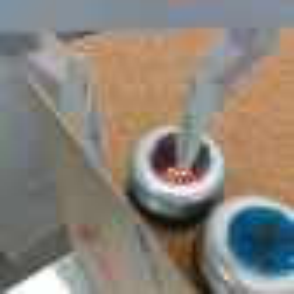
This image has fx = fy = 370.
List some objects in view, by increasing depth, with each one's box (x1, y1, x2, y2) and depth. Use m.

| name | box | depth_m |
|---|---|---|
| silver bowl | [196, 196, 294, 294] | 0.205 |
| silver bowl | [130, 126, 228, 220] | 0.237 |
| cardboard sheet | [28, 80, 196, 294] | 0.377 |

